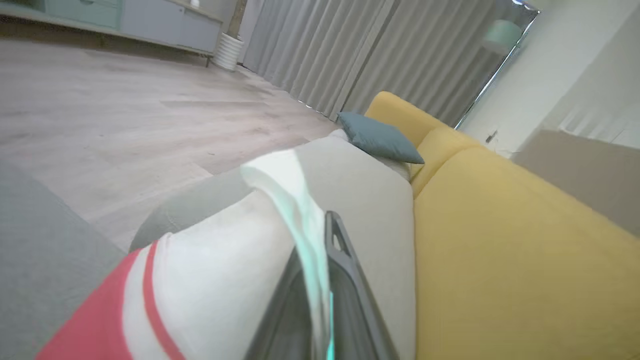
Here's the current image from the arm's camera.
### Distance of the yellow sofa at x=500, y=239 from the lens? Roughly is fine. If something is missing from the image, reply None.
about 0.5 m

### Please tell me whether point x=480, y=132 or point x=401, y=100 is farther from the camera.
point x=401, y=100

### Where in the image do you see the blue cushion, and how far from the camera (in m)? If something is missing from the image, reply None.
x=379, y=137, 1.4 m

